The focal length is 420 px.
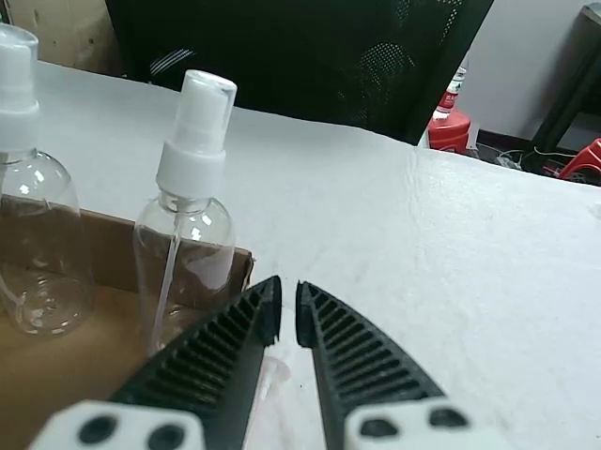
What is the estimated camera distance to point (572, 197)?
42.9 cm

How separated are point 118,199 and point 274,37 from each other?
302 mm

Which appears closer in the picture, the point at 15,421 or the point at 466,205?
the point at 15,421

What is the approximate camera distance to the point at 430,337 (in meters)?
0.267

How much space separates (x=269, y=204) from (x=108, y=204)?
116mm

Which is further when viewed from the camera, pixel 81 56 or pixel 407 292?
pixel 81 56

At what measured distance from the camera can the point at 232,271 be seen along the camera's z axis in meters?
0.216

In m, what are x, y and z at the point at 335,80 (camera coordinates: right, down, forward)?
(0.033, -0.183, 0.532)

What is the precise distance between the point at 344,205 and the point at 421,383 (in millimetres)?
268

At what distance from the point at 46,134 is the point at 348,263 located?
0.270 m

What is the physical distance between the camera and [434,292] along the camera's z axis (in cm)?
29.6

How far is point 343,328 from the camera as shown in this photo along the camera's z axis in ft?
0.357

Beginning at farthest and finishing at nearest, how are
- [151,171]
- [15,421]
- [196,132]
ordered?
[151,171]
[15,421]
[196,132]

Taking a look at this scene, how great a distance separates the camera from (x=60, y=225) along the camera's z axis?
0.615ft

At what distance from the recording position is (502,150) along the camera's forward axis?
2.042 meters

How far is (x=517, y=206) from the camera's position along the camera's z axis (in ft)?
1.301

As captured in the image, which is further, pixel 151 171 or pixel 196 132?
pixel 151 171

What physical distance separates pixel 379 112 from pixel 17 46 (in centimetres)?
46.4

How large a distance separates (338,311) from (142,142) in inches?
12.22

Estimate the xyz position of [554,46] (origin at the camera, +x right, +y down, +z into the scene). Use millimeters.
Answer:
(1001, -733, 1732)

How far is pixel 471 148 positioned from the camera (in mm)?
1955

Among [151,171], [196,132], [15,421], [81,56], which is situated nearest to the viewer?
[196,132]

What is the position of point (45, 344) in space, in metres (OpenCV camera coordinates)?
(-0.133, 0.060, 0.214)
